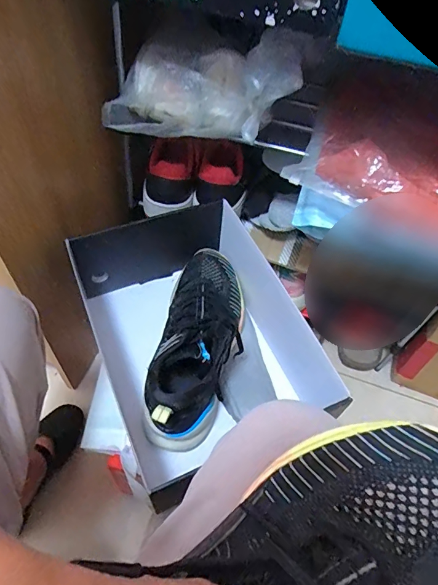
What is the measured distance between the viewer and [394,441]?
23.7cm

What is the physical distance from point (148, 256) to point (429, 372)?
1.857 feet

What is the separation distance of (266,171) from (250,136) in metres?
0.210

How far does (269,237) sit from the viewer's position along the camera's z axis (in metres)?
0.700

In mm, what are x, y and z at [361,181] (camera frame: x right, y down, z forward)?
(165, -129, 473)

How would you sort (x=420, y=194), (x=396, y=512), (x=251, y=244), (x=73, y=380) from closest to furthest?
(x=396, y=512)
(x=420, y=194)
(x=251, y=244)
(x=73, y=380)

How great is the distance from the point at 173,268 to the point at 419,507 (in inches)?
20.41

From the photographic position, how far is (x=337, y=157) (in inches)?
18.93

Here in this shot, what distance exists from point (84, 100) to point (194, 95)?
0.188m

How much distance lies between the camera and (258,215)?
705 mm

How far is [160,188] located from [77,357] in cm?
37.3

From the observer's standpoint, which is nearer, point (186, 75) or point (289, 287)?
point (186, 75)

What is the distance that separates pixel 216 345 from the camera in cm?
47.3

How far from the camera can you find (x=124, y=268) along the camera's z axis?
2.053 ft

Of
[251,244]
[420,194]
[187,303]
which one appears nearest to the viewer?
[420,194]

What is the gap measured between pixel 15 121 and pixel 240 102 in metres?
0.290

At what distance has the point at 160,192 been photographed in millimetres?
646

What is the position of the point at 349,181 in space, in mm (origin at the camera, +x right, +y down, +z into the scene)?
(152, -128, 475)

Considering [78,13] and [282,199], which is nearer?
[78,13]

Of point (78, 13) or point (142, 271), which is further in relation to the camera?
point (142, 271)

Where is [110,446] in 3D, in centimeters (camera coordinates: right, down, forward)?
(-14.1, 20.0, 52.9)

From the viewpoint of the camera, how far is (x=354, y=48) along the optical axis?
1.225 ft

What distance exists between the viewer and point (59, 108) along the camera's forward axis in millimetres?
568
